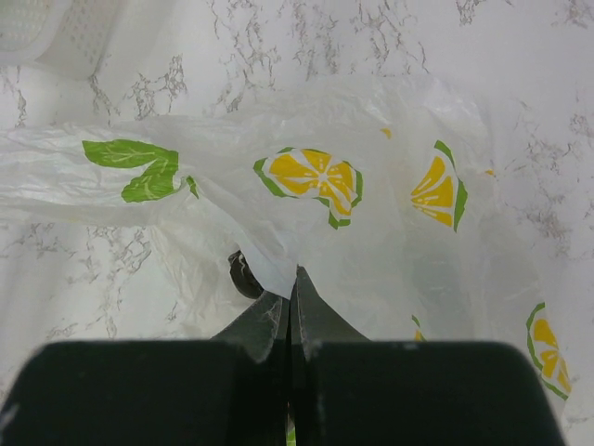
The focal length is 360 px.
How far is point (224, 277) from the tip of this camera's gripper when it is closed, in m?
0.216

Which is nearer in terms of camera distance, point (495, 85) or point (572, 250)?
point (572, 250)

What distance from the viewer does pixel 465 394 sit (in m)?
0.031

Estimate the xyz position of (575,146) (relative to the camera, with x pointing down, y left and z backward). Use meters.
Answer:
(-0.075, -0.273, -0.349)

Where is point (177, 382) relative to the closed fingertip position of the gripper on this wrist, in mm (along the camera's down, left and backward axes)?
(-7, 8, 117)

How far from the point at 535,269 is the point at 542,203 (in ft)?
0.213

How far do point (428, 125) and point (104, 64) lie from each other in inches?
14.70

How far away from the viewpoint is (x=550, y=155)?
35.1cm

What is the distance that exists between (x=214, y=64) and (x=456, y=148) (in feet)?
0.898

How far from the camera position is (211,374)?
0.032m

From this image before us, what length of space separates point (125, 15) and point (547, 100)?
1.557 ft

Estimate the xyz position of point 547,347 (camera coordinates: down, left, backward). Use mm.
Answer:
(112, -227, -324)

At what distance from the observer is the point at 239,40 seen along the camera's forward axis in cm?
40.5

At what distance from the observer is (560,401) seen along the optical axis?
321 mm

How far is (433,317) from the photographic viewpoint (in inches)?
12.32

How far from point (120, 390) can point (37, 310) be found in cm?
46.1

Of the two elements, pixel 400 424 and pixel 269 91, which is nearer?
pixel 400 424

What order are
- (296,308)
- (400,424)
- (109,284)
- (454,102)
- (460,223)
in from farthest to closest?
1. (109,284)
2. (454,102)
3. (460,223)
4. (296,308)
5. (400,424)

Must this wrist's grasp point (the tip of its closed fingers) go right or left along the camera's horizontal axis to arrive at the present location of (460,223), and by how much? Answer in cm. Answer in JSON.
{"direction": "right", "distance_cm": 15.6}

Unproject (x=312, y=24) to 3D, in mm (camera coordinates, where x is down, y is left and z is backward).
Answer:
(-219, -19, -397)

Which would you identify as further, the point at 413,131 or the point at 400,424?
the point at 413,131

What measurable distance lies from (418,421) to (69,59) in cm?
46.6

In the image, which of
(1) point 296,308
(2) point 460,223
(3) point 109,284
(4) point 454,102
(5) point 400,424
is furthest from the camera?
(3) point 109,284

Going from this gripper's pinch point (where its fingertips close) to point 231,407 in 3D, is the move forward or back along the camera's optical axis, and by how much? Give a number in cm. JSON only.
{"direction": "back", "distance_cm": 11.2}

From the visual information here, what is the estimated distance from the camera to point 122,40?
0.424 m

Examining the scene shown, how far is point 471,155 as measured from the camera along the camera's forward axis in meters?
0.351

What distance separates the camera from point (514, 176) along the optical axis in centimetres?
35.3
